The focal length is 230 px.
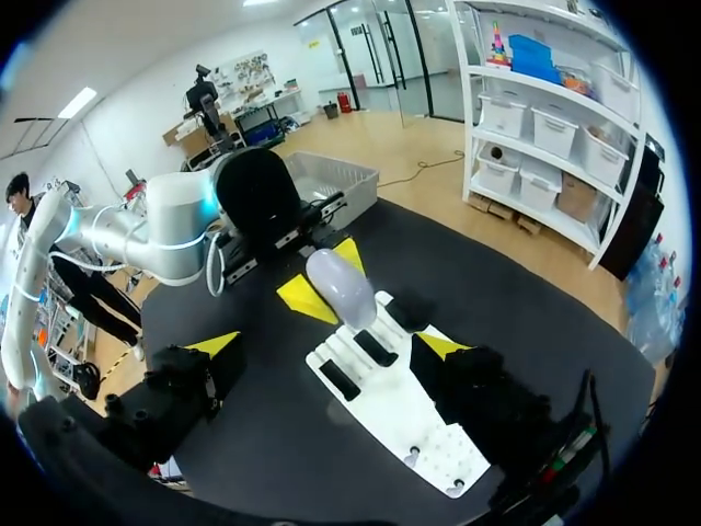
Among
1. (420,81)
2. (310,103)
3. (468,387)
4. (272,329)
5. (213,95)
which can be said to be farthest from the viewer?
(310,103)

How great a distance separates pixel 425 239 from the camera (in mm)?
406

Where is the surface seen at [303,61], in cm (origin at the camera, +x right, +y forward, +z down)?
(-62.3, 328.3, -374.6)

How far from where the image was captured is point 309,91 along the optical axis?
3.75 metres

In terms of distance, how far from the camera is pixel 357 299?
0.409 ft

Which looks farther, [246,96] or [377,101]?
[377,101]

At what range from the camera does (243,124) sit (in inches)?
123.59

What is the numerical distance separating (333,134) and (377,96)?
1286mm

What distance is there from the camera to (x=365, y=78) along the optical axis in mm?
3155

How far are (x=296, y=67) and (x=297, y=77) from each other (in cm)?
21.9

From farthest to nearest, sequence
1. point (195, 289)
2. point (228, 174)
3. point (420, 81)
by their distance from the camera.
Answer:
point (420, 81) > point (195, 289) > point (228, 174)

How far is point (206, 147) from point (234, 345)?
3144mm

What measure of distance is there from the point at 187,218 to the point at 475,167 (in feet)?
6.17

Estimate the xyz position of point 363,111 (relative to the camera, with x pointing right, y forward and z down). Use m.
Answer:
(0.492, 3.634, -2.642)

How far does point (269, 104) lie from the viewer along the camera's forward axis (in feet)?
10.61

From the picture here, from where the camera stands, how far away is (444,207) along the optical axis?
4.990ft

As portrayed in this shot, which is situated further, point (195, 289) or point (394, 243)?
point (195, 289)

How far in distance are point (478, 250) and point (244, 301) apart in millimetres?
439

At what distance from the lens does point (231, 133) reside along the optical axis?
8.343ft

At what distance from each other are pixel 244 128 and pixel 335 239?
3.96 meters

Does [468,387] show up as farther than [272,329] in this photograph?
No

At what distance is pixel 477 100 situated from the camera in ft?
3.86

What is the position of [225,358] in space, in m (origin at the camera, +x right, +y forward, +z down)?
(-0.047, 0.083, 0.043)
